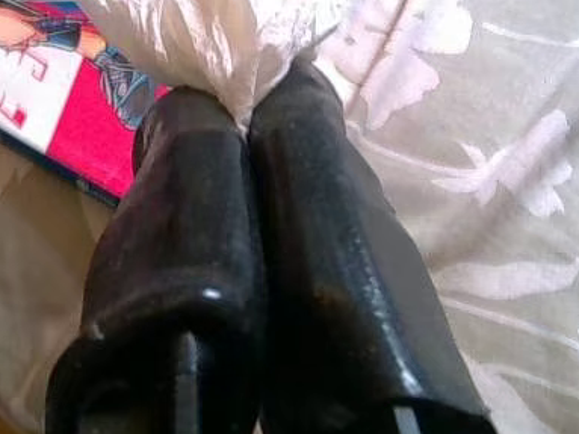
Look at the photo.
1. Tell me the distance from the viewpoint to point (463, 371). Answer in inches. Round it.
Somewhere near 3 inches.
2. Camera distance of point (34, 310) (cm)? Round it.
The depth is 21 centimetres.
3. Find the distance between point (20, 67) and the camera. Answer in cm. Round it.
It's about 21 centimetres away.
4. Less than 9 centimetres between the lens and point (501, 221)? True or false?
False.
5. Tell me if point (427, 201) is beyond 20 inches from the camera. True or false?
False.
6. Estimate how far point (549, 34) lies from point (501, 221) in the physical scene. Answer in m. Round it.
Looks like 0.09 metres.
